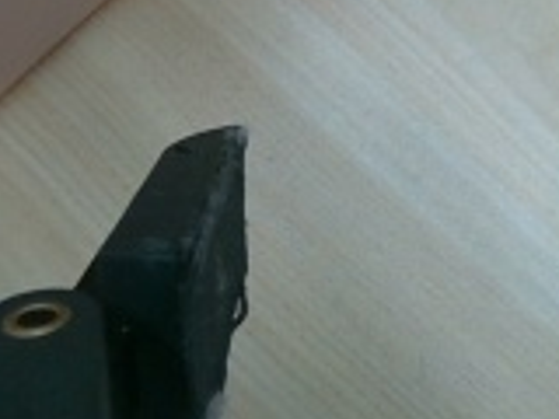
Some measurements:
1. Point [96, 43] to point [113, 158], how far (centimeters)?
about 2.8 centimeters
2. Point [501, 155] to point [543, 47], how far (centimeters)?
about 3.3 centimeters
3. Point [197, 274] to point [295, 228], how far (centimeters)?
about 8.9 centimeters
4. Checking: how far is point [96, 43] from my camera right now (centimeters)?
about 17.5 centimeters
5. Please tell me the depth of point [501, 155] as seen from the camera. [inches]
about 6.9 inches
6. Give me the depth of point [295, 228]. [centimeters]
about 16.7 centimeters
